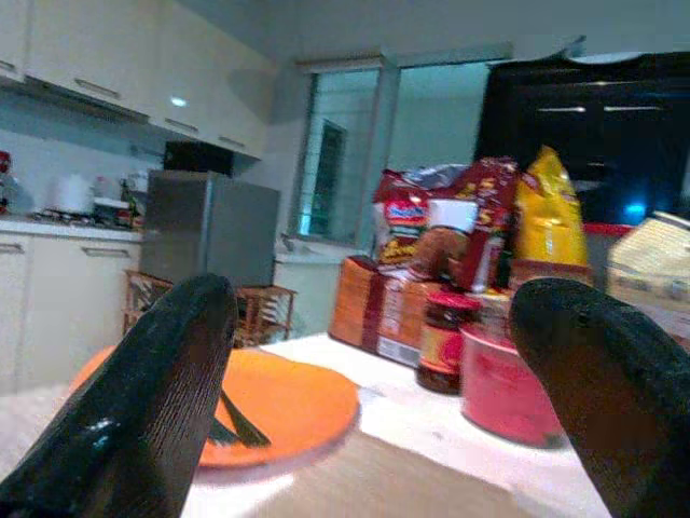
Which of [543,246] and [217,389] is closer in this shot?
[217,389]

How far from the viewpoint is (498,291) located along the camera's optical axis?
53.5 centimetres

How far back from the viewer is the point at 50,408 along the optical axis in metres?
0.32

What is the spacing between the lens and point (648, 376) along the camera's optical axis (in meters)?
0.06

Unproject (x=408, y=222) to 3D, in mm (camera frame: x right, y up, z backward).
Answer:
(84, 45, -585)

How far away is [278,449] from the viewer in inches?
11.65

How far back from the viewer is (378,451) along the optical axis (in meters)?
0.34

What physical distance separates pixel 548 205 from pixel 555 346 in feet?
1.51

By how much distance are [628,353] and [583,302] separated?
0.01 m

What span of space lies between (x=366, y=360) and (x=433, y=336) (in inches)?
4.57

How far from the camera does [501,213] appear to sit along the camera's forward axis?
0.52m

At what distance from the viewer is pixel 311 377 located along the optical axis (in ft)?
1.44

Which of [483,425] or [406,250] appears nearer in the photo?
[483,425]

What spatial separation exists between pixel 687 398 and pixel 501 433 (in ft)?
1.24

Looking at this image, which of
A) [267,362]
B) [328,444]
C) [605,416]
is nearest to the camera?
[605,416]

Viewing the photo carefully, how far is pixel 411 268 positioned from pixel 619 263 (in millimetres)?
236

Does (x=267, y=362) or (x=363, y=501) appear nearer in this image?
(x=363, y=501)

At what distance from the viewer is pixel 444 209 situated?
542 mm

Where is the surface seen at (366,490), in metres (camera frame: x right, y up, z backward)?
(0.013, -0.153, -0.283)

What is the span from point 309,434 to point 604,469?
0.28 metres

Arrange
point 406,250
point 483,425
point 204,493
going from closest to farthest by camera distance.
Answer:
point 204,493, point 483,425, point 406,250

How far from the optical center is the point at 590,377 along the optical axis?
7.6cm

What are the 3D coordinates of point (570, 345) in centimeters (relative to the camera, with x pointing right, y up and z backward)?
(4.2, -1.7, -8.0)
